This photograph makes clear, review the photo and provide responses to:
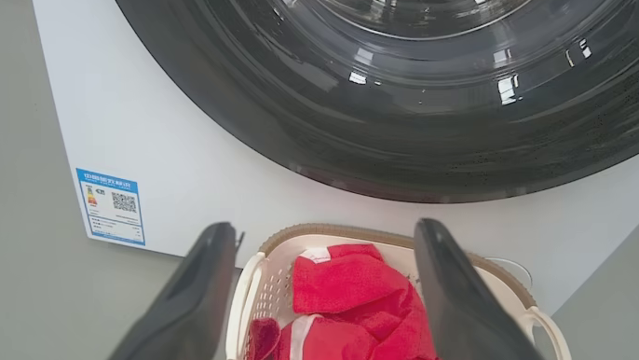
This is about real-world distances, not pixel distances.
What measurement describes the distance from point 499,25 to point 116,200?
426 mm

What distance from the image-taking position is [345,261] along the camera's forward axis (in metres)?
0.463

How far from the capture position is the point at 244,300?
1.253 ft

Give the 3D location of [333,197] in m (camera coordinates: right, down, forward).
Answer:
(0.015, 0.017, 0.464)

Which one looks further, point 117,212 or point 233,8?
point 117,212

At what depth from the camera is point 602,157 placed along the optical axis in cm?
33.9

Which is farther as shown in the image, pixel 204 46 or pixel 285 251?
pixel 285 251

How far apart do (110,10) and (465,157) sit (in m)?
0.307

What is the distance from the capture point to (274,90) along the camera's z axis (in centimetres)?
34.9

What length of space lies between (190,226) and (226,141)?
0.460 feet

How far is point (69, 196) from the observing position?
616 mm

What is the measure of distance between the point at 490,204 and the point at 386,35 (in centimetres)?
19.7

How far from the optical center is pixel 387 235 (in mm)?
483

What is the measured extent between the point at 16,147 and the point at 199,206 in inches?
14.63

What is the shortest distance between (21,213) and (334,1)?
493 millimetres

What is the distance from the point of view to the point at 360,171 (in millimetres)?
379

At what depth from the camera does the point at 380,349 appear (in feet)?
1.272

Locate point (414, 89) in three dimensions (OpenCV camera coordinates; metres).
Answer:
(0.078, -0.074, 0.363)

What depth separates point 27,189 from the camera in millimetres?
615

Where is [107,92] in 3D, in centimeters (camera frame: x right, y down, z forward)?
(-19.4, -8.0, 41.2)
